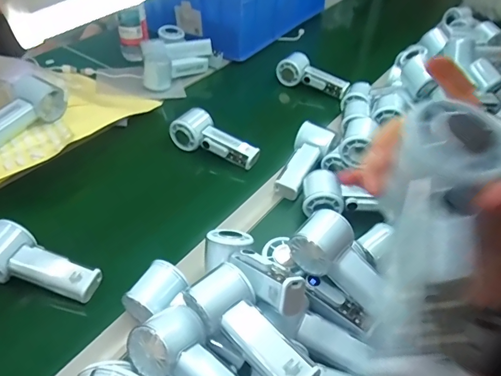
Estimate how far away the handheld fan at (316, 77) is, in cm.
88.1
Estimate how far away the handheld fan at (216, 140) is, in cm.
69.5
